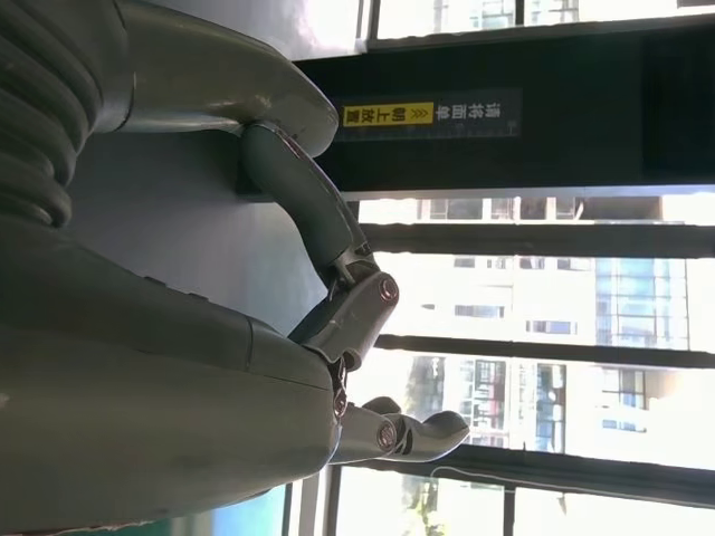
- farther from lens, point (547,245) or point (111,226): Point (547,245)
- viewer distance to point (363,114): 0.5 metres
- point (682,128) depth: 0.4 metres
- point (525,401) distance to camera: 2.0 metres
